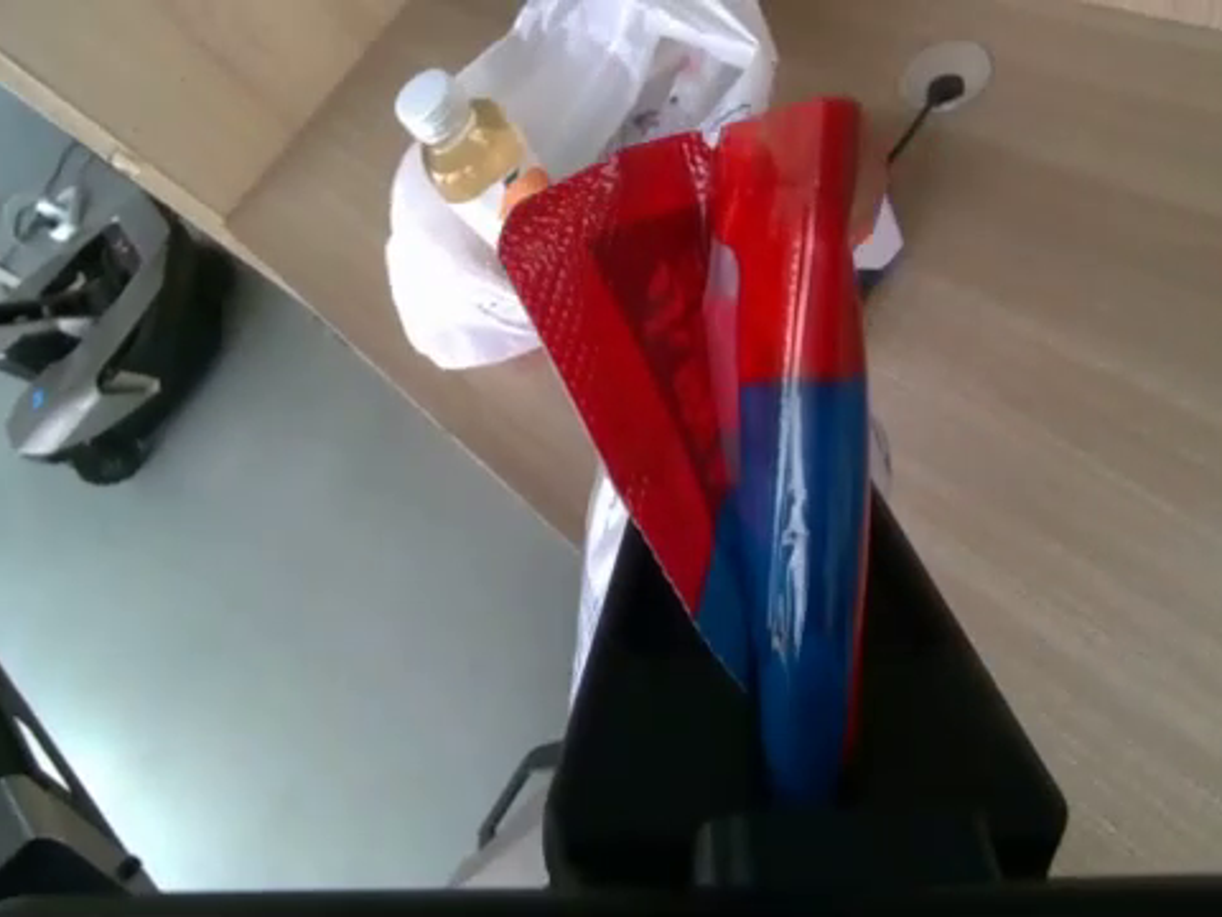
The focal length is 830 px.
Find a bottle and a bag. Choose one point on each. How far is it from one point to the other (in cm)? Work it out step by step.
Bottle: at (479, 166), depth ≈ 49.1 cm
Bag: at (609, 75), depth ≈ 63.2 cm
Gap across the image ≈ 13.6 cm
Depth gap = 63.2 − 49.1 = 14.1 cm
Total distance = √(gap across the image² + depth gap²) = √(13.6² + 14.1²) = 19.6 cm
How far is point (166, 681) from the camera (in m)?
1.602
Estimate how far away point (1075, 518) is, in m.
0.412
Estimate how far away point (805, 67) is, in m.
0.608
